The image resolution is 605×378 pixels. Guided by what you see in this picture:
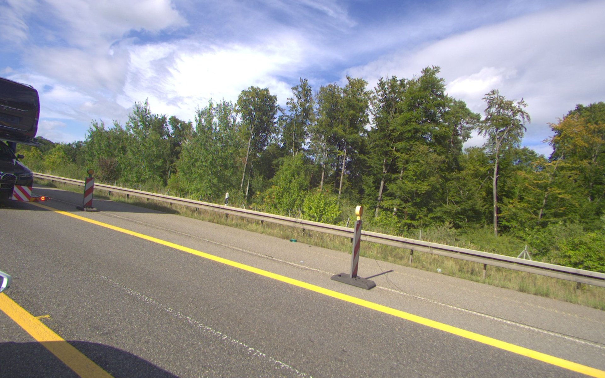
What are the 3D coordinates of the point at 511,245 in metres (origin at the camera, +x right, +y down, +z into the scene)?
(12.08, 2.68, 18.08)

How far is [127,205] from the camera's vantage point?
608 inches

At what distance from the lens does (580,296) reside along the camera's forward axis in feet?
23.3

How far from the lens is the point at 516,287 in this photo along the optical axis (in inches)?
304

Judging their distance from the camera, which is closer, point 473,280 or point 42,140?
point 473,280

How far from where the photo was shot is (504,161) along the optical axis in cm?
4443

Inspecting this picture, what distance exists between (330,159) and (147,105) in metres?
34.6

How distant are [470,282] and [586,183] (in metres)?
55.3

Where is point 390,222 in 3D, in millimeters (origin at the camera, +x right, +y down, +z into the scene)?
(8041, 2251, 28703)

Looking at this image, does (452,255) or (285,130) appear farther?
(285,130)

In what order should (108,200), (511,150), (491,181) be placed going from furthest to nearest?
(491,181) → (511,150) → (108,200)

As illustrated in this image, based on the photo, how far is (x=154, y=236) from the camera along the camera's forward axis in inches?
323

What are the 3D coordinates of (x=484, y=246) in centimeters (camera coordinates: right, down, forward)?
(1051, 273, 1815)

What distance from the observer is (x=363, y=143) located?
200 feet

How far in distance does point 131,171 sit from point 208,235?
103 ft

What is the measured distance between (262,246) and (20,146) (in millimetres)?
10685

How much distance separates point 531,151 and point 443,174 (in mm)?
24338

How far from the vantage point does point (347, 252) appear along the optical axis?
984cm

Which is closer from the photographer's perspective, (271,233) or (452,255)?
(452,255)

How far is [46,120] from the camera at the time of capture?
9.95 m

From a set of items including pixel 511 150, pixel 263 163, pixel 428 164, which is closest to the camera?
pixel 428 164

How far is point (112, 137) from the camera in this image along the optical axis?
1729 inches

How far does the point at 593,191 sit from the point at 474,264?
53076 millimetres
